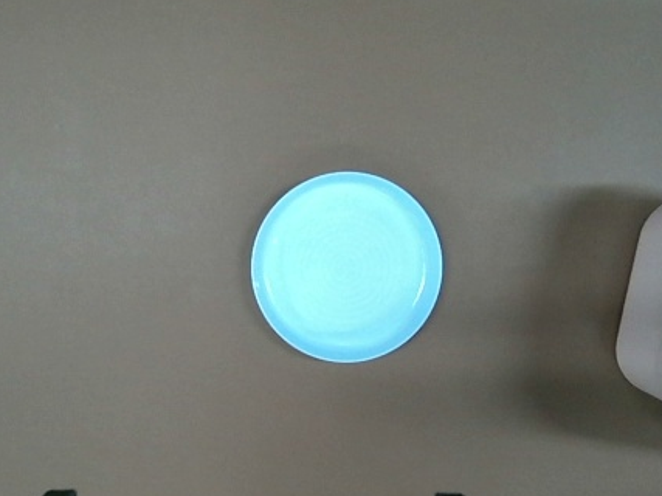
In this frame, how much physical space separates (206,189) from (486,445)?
387mm

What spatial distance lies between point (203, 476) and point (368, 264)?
10.89 inches

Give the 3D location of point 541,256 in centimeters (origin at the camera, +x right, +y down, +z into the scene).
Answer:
(21.1, 1.0, 62.0)

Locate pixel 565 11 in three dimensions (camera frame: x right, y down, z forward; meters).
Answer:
(0.227, -0.230, 0.621)

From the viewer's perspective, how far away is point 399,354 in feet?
2.003

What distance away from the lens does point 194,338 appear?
0.598m

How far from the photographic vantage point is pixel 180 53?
598mm

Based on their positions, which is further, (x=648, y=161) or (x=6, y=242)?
(x=648, y=161)

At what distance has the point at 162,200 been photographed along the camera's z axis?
59.7cm

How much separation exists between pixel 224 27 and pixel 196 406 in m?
0.379

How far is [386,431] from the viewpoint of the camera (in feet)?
1.999

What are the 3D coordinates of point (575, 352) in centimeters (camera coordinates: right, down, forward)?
(24.9, 10.8, 62.1)

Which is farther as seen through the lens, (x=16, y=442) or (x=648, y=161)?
(x=648, y=161)

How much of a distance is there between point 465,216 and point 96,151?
373mm

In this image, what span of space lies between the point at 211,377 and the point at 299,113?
279 millimetres

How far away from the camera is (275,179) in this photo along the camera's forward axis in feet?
1.980

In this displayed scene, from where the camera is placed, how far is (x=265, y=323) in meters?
0.602

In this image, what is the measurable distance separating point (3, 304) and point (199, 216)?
22.0 cm

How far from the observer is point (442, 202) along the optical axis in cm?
61.4

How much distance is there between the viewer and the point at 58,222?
1.936 ft
